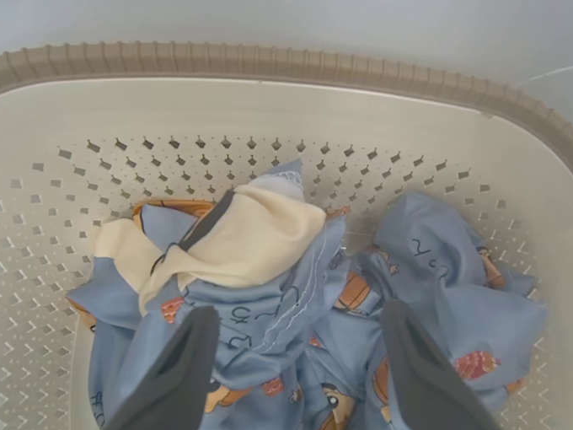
Q1. Could you figure out which of the crumpled cloth at pixel (x=279, y=352) and the surface at (x=231, y=151) is farther away?
A1. The surface at (x=231, y=151)

Q2. Depth of the surface at (x=313, y=294) from the viewer?
A2. Roughly 6.6 inches

Q3. What's the camera depth reading for the surface at (x=495, y=60)?
A3. Roughly 7.0 inches

Q4. I'd like the distance from the camera to the surface at (x=136, y=304).
A4. Roughly 8.6 inches

